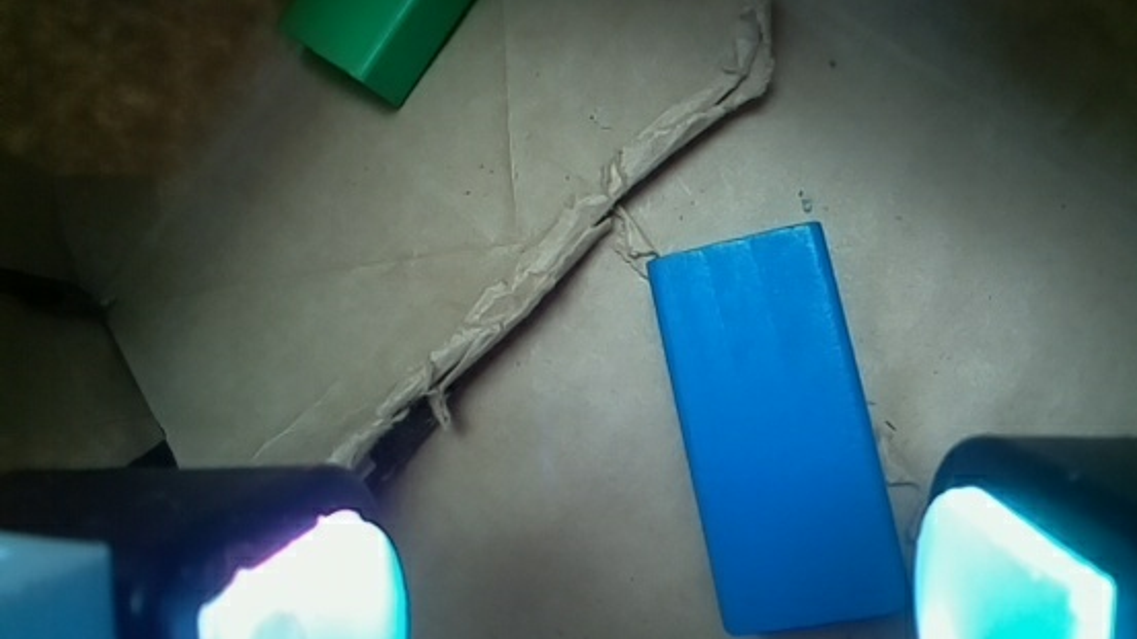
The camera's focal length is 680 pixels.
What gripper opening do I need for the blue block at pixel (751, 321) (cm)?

around 2.8 cm

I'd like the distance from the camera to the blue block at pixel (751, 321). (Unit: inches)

around 4.2 in

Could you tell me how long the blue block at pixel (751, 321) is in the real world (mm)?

around 59 mm

